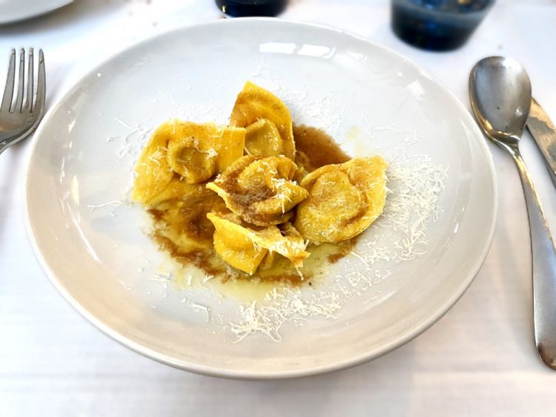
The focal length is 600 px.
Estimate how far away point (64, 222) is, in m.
0.317
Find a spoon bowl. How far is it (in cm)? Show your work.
Location: (500, 98)
Edges: (494, 56), (508, 143)
Size in pixels = sqrt((508 - 494)**2 + (143 - 56)**2) = 88 px
Physical size ~ 5.8 cm
Depth = focal length * physical size / size in pixels = 600 * 5.8 / 88 = 39.5 cm
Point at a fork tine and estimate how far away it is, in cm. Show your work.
Location: (40, 84)
Edges: (39, 111), (41, 50)
Size in pixels = sqrt((41 - 39)**2 + (111 - 50)**2) = 61 px
Physical size ~ 4.0 cm
Depth = focal length * physical size / size in pixels = 600 * 4.0 / 61 = 39.3 cm
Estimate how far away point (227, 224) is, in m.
0.324
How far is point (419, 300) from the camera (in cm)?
29.0
